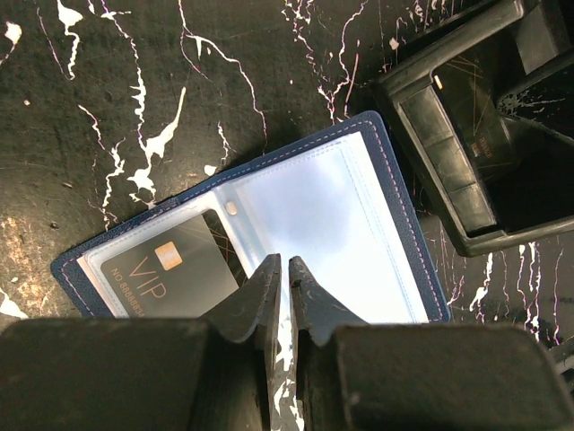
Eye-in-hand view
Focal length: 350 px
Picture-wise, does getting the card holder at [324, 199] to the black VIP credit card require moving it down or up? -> down
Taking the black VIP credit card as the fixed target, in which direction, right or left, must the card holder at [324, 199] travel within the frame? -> left
